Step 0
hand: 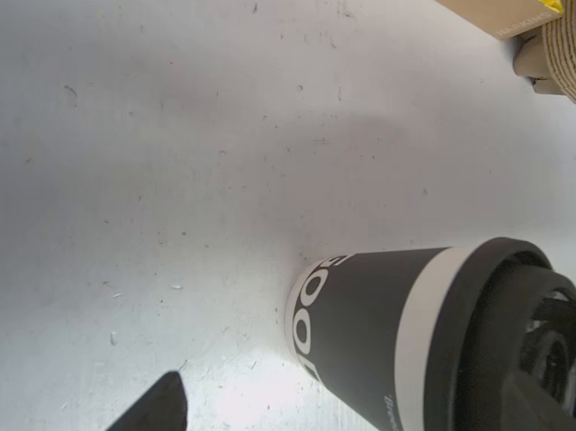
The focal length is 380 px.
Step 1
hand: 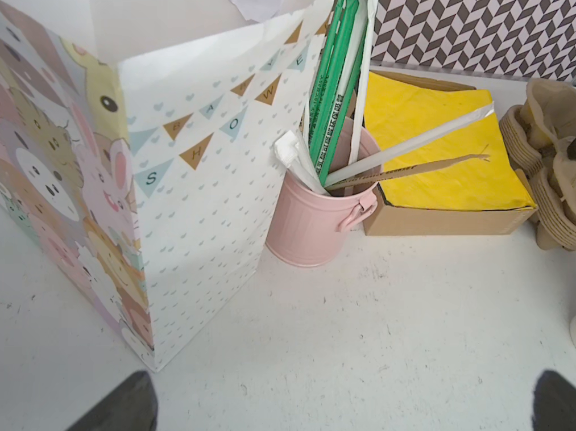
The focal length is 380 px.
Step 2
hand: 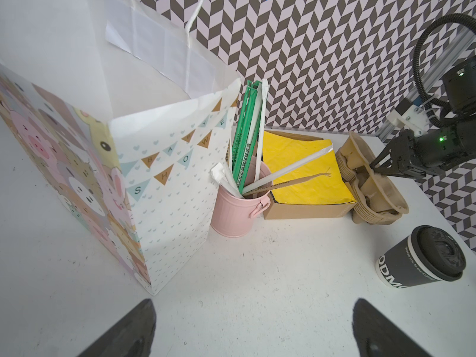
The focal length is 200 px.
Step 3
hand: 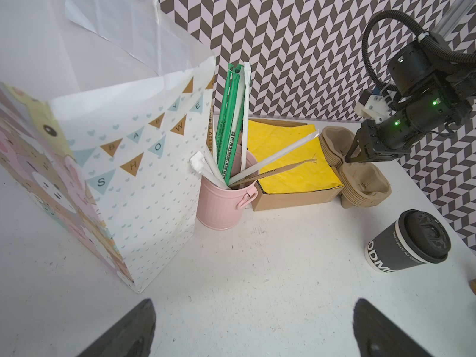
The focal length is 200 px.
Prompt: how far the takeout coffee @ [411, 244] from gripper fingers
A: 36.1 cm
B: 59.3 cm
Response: A: 36.1 cm

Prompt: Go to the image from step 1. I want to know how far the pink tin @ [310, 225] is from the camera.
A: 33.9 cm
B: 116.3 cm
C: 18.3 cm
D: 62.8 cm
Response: A: 33.9 cm

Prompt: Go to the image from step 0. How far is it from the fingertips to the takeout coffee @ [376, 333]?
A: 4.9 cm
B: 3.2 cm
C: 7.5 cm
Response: A: 4.9 cm

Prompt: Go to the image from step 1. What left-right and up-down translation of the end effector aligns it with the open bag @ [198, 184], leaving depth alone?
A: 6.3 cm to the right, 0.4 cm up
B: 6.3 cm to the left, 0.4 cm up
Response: B: 6.3 cm to the left, 0.4 cm up

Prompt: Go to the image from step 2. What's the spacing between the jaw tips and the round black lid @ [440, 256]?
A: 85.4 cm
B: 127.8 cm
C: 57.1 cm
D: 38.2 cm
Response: D: 38.2 cm

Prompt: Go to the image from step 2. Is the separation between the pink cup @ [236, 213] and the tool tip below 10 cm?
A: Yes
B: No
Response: B: No

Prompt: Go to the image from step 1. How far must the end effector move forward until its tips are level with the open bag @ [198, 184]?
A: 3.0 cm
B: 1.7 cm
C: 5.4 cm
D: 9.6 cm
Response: D: 9.6 cm

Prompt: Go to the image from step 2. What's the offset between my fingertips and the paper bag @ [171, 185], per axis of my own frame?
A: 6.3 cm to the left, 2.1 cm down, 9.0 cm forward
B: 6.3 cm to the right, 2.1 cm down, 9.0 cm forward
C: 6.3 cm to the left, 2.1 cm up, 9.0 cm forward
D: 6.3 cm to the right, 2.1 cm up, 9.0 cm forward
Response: C: 6.3 cm to the left, 2.1 cm up, 9.0 cm forward

